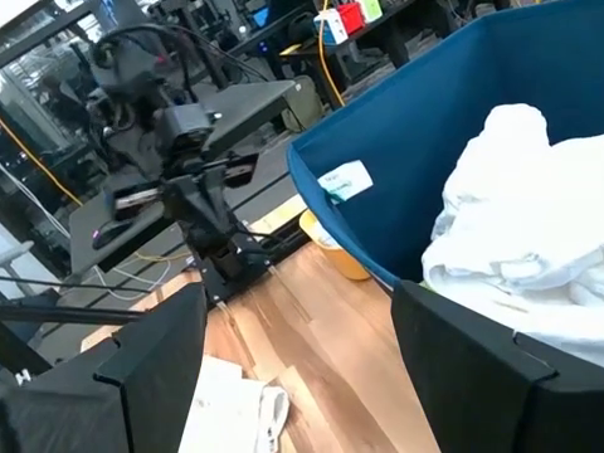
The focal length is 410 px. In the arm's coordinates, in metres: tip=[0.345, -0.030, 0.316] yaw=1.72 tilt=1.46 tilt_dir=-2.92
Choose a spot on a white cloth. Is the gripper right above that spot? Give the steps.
White cloth: pixel (542, 253)
Going straight down, the gripper lands: below the image
Error right in the image ≈ 0.110 m
Error up in the image ≈ 0.142 m
Image right, in the arm's axes = (cos(yaw), sin(yaw)) = (cos(1.72), sin(1.72)) = (-0.149, 0.989)
Image up, in the arm's axes = (-sin(yaw), cos(yaw)) = (-0.989, -0.149)
Move = error right × image right + error up × image up = 0.110 × (-0.149, 0.989) + 0.142 × (-0.989, -0.149) = (-0.157, 0.088) m
Goal = tip + move = (0.345, -0.030) + (-0.157, 0.088) = (0.188, 0.058) m
Length of the move = √((-0.157)² + 0.088²) = 0.180 m
Lined up (within 0.02 m)? 0.180 ≥ 0.02, so no
